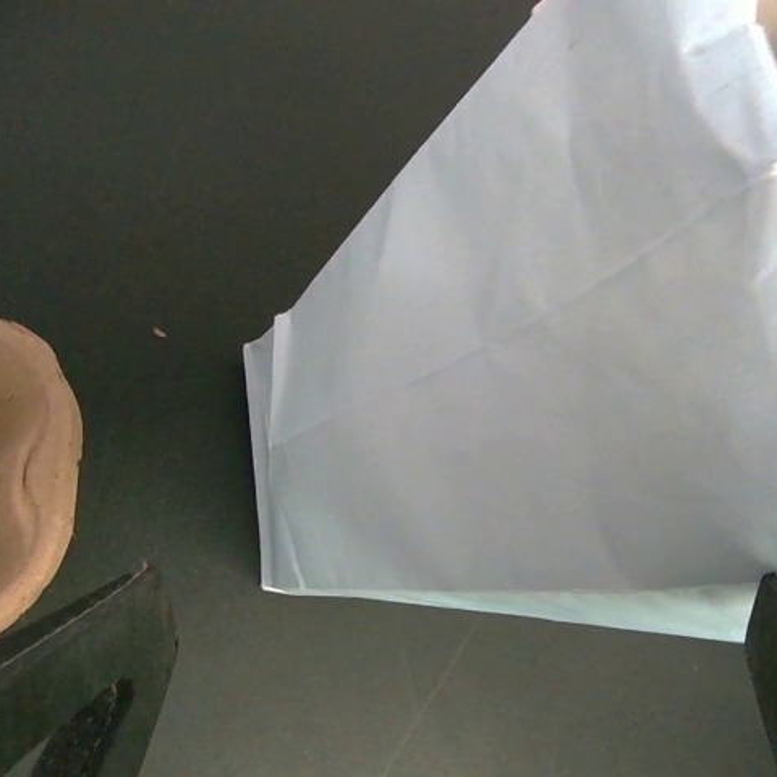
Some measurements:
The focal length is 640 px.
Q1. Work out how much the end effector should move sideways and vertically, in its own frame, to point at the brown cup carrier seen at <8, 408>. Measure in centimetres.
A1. Aligning the claw with the brown cup carrier seen at <8, 408> in the gripper frame takes 16 centimetres to the left and 3 centimetres down.

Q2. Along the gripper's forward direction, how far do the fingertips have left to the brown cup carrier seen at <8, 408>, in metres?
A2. To be level with the brown cup carrier seen at <8, 408>, the gripper must still advance 0.12 metres.

